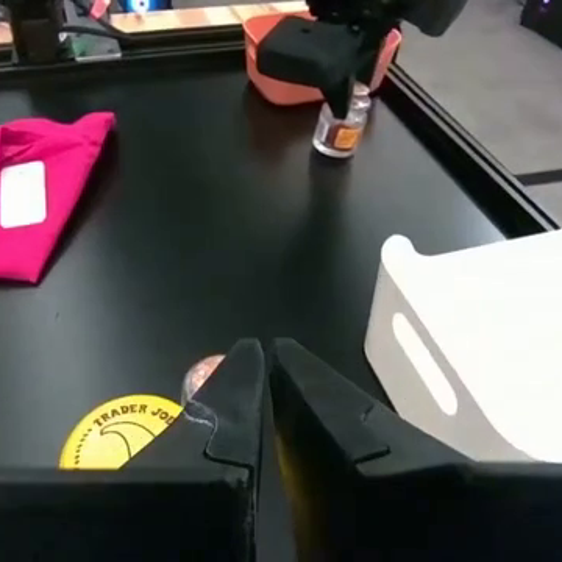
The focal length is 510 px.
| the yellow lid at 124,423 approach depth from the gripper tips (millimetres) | 48 |
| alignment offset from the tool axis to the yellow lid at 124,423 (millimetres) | left by 46, down by 51 |
